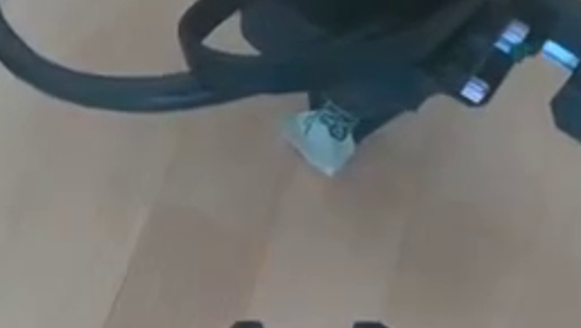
Judging by depth only, is the point at column 426, row 134 nearer to the viewer than the point at column 109, row 270? (Y/N)
Answer: N
Judging by depth only, is the point at column 349, row 53 nearer to the viewer than the point at column 41, row 1? (Y/N)
Answer: Y
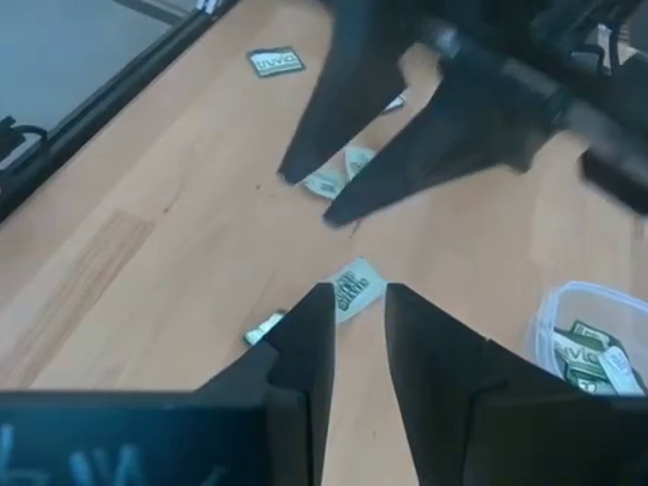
Judging by depth only, is the point at column 344, row 350 nearer to the viewer than the point at column 181, row 185? (Y/N)
Answer: Y
Judging by depth only, is the point at column 365, row 119 nearer to the viewer than the point at column 571, row 29? (Y/N)
Answer: N
